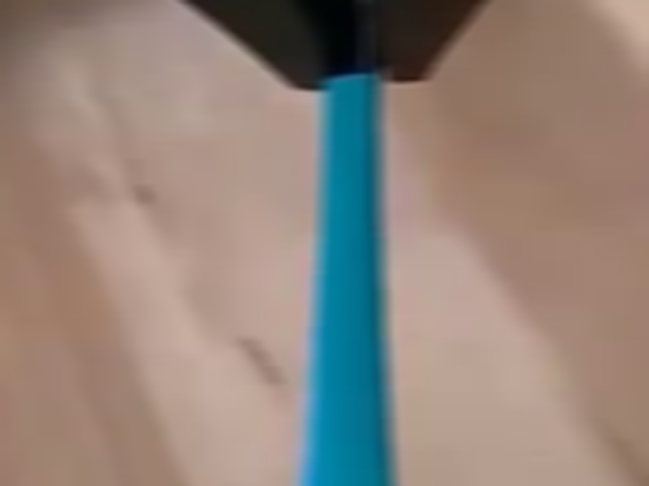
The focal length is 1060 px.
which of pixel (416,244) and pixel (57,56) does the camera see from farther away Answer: Pixel (57,56) is further.
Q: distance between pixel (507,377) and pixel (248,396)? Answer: Around 38 mm.
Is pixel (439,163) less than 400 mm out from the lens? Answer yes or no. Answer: Yes.
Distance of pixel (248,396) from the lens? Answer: 156 mm or so.
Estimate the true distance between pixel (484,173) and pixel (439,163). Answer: roughly 8 mm
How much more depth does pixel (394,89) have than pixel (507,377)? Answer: 26 mm.
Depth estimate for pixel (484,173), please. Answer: That's 166 mm.
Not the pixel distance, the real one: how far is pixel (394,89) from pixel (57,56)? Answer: My estimate is 61 mm.
